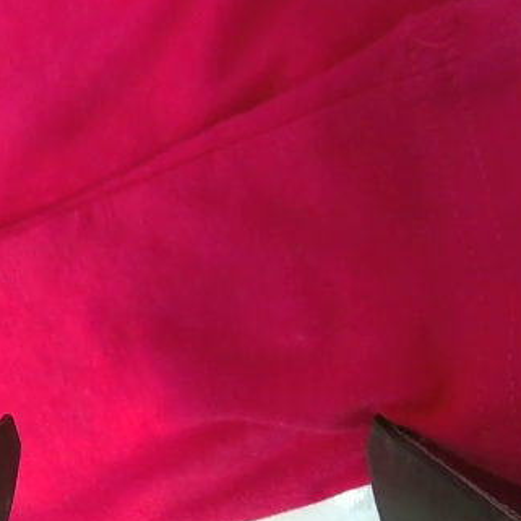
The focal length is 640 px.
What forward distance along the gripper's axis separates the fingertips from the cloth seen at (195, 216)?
4.0cm
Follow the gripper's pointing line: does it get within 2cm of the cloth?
no
